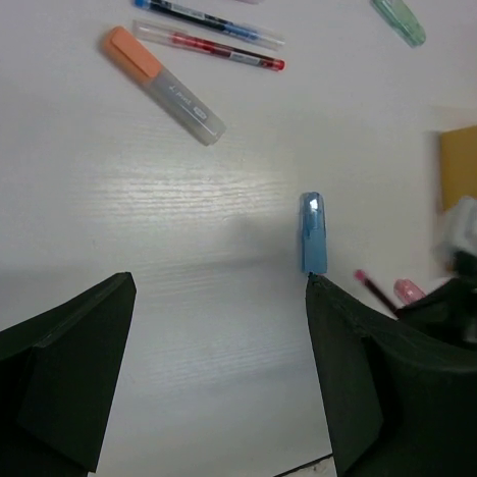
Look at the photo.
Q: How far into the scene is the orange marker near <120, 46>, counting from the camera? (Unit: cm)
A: 30.2cm
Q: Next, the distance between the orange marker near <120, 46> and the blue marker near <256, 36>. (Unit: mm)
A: 131mm
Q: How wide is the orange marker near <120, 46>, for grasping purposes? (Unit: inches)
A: 1.0in
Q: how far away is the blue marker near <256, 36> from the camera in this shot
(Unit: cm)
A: 36.7cm
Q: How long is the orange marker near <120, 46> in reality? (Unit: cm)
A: 11.7cm
